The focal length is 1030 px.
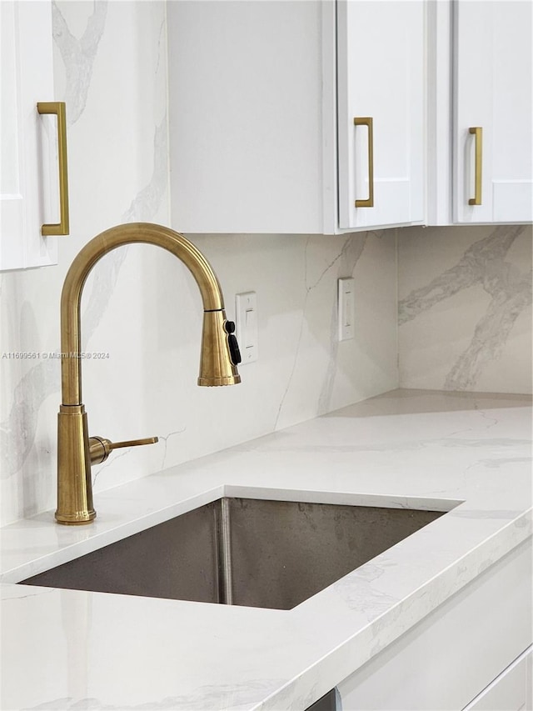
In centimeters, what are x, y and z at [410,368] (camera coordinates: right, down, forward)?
(35, 3, 248)

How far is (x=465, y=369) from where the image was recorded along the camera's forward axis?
2410 millimetres

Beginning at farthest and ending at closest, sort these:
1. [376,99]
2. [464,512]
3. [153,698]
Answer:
[376,99], [464,512], [153,698]

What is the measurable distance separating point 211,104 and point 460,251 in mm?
961

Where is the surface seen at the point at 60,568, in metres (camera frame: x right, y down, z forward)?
(-0.25, 0.26, 1.25)

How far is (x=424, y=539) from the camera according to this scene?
48.9 inches

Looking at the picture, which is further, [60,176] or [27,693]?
[60,176]

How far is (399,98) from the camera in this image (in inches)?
68.8

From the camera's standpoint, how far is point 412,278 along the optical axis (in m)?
2.47

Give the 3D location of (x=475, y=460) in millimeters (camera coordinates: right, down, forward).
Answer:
(338, 169, 1666)

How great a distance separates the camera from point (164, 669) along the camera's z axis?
88cm

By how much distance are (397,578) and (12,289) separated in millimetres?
610

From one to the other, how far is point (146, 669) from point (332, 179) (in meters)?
0.88

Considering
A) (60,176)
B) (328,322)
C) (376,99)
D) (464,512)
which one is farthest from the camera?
(328,322)

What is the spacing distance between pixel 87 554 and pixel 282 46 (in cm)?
80

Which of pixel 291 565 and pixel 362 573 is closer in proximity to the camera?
pixel 362 573

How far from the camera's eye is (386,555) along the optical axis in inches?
46.6

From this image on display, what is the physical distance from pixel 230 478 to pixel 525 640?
19.4 inches

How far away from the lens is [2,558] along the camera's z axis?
1.21m

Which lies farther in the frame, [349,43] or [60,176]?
[349,43]

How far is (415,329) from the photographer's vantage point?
247cm

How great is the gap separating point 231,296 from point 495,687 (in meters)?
0.81

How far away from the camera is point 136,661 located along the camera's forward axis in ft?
2.94
